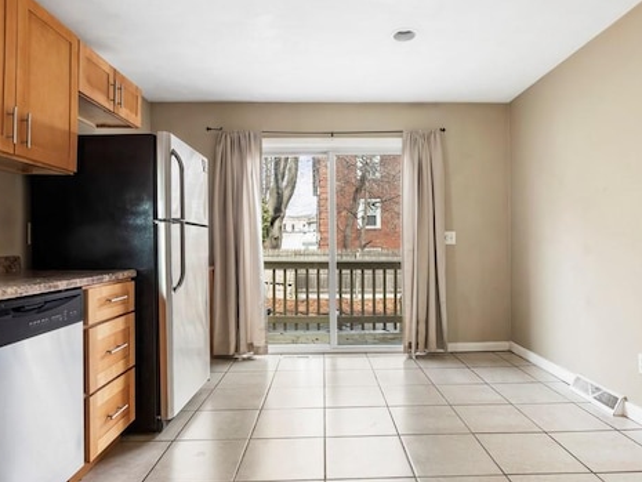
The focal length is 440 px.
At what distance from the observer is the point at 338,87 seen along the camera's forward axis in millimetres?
3811

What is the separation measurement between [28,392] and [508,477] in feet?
6.56

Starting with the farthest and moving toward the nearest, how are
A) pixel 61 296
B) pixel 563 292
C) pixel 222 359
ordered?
1. pixel 222 359
2. pixel 563 292
3. pixel 61 296

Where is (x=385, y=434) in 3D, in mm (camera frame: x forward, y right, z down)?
(2408, 361, 1074)

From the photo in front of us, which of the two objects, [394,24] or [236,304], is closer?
[394,24]

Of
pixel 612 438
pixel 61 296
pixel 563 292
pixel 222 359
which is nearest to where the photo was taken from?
pixel 61 296

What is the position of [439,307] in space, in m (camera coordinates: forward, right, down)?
(4.16, 1.14, 0.64)

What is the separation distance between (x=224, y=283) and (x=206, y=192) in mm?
1151

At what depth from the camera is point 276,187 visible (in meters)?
4.49

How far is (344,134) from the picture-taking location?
4236 mm

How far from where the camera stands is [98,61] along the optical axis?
8.95 feet

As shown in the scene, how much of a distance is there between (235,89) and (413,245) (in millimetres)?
2130

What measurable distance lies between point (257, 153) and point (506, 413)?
2978 millimetres

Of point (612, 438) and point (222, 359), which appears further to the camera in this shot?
point (222, 359)

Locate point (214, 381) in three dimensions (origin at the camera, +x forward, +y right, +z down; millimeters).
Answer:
(3454, -832, 1106)

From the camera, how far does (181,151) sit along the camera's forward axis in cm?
271

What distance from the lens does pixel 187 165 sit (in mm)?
2795

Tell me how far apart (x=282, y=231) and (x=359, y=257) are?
0.85 metres

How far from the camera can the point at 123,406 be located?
233 cm

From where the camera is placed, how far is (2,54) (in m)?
1.93

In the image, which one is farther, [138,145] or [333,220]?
[333,220]

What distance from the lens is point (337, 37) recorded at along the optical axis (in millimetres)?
2879

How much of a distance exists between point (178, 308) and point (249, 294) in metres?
1.49
